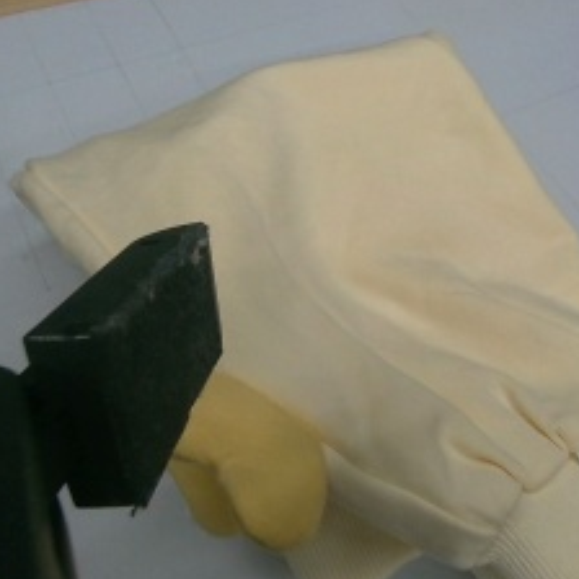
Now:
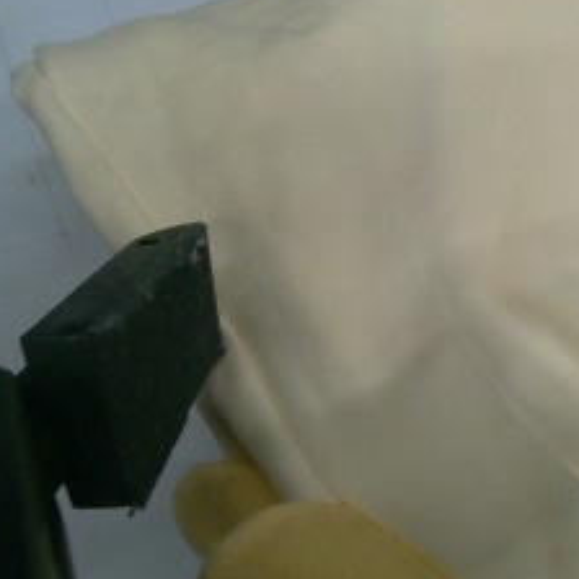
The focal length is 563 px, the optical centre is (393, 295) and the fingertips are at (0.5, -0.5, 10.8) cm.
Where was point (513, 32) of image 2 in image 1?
[343, 111]
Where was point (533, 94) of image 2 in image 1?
[364, 148]
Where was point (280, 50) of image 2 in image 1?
[182, 134]
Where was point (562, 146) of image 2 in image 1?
[389, 179]
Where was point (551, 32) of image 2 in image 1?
[371, 109]
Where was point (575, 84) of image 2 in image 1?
[393, 139]
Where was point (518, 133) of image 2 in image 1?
[355, 173]
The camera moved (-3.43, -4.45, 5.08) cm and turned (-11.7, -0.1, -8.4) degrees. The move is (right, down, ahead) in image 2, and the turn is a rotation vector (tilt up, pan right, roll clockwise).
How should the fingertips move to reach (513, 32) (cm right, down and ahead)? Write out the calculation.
In image 1: (343, 111)
Lens distortion: small
Corrected for the turn = (343, 111) rotated by (11.7, 0.1, 8.4) degrees = (378, -33)
Shift in x = 378 - 513 = -135 px
Pixels from centre = 378 - 393 = -15 px
Depth = (focal length * move right - pixels from centre * move ahead) / shift = (563 * (-3.43) - (-15) * 5.08) / (-135) = (-1931.09 - (-76.2)) / (-135) = -1854.89 / (-135) = 13.7 cm
Right of the camera = (x - centre x) * depth / focal length = (513 - 393) * 13.7 / 563 = 2.9 cm
Down from the camera = (y - centre y) * depth / focal length = (32 - 295) * 13.7 / 563 = -6.4 cm
Offset = (right, down, depth) - fingertips = (2.9, -6.4, 13.7) - (0.5, -0.5, 10.8) = (2.4, -5.9, 2.9) cm
Between the fingers? no
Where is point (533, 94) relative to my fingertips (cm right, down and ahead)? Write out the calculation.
In image 1: (364, 148)
Lens distortion: small
Corrected for the turn = (364, 148) rotated by (11.7, 0.1, 8.4) degrees = (395, 14)
Shift in x = 395 - 533 = -138 px
Pixels from centre = 395 - 393 = 2 px
Depth = (focal length * move right - pixels from centre * move ahead) / shift = (563 * (-3.43) - 2 * 5.08) / (-138) = (-1931.09 - 10.16) / (-138) = -1941.25 / (-138) = 14.1 cm
Right of the camera = (x - centre x) * depth / focal length = (533 - 393) * 14.1 / 563 = 3.5 cm
Down from the camera = (y - centre y) * depth / focal length = (94 - 295) * 14.1 / 563 = -5.0 cm
Offset = (right, down, depth) - fingertips = (3.5, -5.0, 14.1) - (0.5, -0.5, 10.8) = (3.0, -4.5, 3.3) cm
Between the fingers? no
